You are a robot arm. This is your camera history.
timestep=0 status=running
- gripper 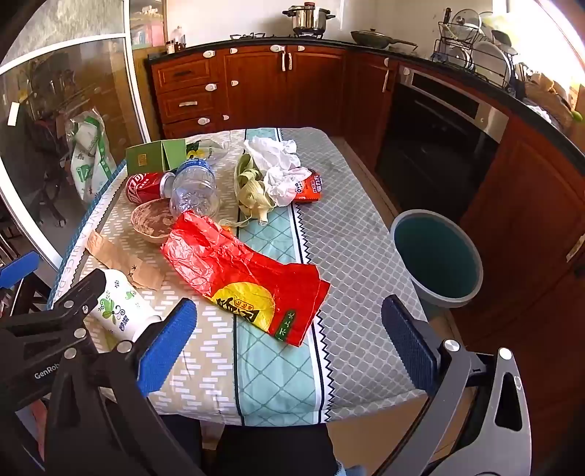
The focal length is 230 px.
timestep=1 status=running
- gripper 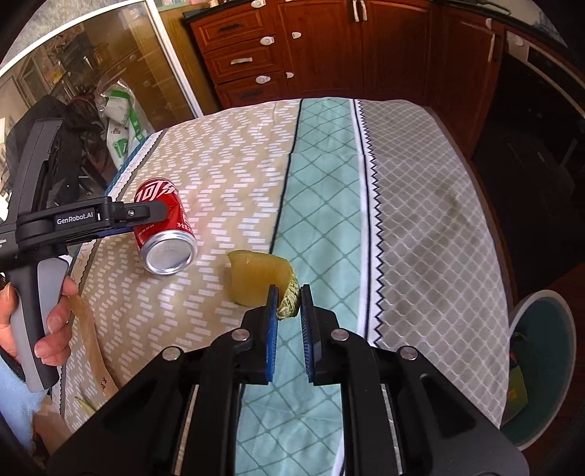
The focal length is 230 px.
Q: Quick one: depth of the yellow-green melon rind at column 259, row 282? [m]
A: 0.140 metres
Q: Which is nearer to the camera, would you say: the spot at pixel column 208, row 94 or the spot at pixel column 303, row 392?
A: the spot at pixel column 303, row 392
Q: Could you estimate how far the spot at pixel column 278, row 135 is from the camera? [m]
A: 0.286 metres
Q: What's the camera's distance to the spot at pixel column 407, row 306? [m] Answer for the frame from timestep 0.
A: 0.243 metres
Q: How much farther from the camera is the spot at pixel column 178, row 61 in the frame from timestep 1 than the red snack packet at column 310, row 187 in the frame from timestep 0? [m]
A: 0.381 metres
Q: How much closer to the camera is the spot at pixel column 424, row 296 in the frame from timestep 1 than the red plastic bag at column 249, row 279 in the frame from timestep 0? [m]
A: 0.109 metres
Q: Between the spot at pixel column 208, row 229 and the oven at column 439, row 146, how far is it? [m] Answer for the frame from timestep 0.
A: 0.790 metres
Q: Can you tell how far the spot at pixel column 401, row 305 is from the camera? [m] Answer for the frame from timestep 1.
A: 0.150 metres
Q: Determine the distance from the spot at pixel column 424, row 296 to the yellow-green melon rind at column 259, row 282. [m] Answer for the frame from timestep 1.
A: 0.125 metres
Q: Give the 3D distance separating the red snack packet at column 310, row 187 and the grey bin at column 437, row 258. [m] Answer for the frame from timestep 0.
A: 0.395 metres
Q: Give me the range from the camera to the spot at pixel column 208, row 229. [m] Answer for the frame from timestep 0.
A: 0.259 metres
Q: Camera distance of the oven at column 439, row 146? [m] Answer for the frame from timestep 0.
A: 0.623 metres
